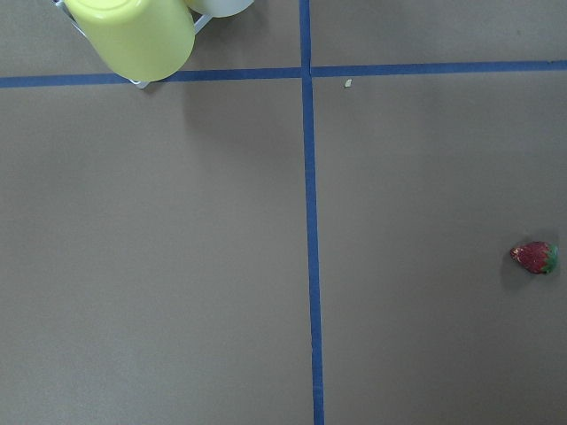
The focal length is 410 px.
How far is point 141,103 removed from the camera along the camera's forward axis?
0.389 metres

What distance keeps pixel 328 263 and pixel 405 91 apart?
0.180 m

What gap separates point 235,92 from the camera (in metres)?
0.391

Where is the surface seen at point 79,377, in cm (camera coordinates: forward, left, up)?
(39.3, 19.6, -15.6)

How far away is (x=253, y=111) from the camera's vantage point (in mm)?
391

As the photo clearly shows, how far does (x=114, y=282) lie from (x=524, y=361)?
402 millimetres

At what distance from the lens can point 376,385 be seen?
0.397 m

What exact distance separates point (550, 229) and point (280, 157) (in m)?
0.270

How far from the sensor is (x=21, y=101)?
38.8 cm

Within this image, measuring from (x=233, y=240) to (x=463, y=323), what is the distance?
236 mm

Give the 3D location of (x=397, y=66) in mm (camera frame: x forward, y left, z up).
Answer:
(392, -108, 141)

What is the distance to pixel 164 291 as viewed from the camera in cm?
39.3

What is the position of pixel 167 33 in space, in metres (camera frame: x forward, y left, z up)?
(0.270, 0.076, 0.119)

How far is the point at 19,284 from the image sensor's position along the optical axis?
0.391 metres

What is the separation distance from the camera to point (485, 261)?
0.396m

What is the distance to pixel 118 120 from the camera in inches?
15.33

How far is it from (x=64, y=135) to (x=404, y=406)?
41.6cm

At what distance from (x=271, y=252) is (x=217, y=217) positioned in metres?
0.062
